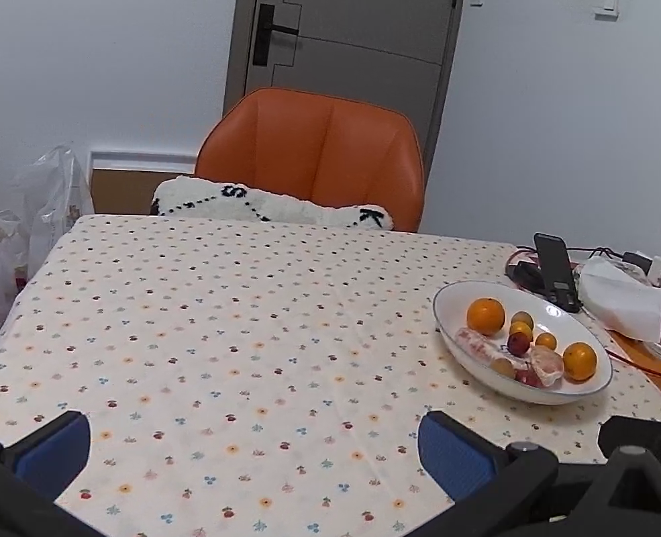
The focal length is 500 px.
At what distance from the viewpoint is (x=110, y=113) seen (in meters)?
1.645

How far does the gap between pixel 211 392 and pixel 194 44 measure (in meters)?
1.599

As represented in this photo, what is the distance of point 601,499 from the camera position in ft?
0.228

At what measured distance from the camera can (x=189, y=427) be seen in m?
0.329

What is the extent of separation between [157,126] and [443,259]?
4.544 ft

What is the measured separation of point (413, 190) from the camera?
3.138 feet

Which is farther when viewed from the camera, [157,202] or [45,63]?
[45,63]

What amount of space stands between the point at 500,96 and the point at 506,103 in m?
0.051

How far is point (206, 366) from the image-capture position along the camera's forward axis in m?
0.395

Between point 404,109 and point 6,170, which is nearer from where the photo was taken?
point 6,170

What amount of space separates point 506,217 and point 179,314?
136.7 centimetres

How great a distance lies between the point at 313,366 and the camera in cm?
42.6

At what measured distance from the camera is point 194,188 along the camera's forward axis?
95.2 centimetres

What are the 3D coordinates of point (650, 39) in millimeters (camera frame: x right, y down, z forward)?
(825, -574, 969)

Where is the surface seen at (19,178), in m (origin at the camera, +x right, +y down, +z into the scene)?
(-1.015, -0.315, 1.405)

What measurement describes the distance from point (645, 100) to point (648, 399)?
89.3cm

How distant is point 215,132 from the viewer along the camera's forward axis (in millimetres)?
1000

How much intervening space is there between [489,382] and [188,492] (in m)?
0.271

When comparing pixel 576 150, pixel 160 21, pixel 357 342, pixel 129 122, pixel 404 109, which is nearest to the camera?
pixel 357 342

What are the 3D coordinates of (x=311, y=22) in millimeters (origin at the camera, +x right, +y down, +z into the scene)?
(-46, -911, 1697)

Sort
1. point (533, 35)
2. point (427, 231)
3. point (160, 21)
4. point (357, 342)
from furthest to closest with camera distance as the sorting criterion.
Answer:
point (427, 231) → point (160, 21) → point (533, 35) → point (357, 342)

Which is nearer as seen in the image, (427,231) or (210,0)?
(210,0)

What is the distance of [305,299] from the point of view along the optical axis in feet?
1.745
